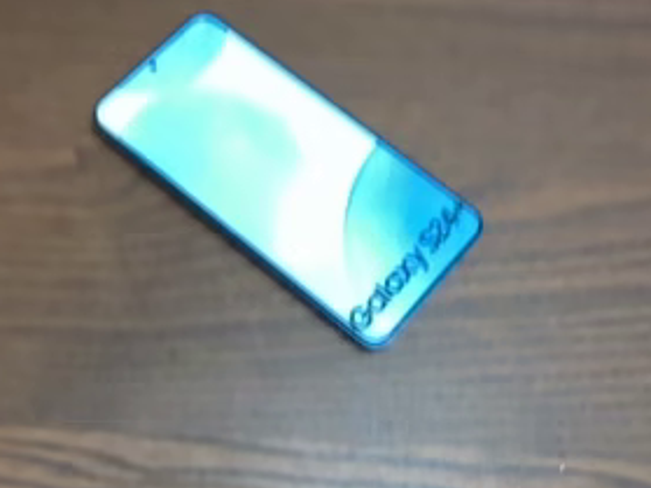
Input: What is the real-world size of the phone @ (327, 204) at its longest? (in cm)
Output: Around 15.8 cm
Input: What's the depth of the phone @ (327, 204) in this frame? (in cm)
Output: Around 31.1 cm
